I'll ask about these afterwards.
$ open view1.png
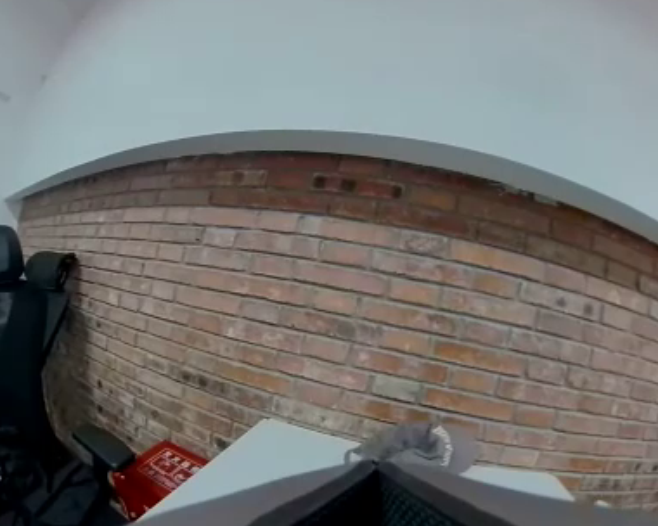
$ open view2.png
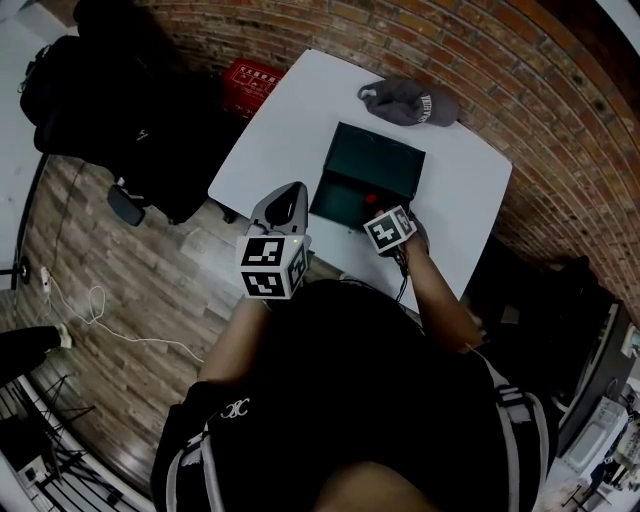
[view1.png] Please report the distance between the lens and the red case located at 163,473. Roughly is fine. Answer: 56 cm
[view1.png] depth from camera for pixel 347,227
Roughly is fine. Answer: 65 cm
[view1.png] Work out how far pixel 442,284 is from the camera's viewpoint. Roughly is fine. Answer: 56 cm
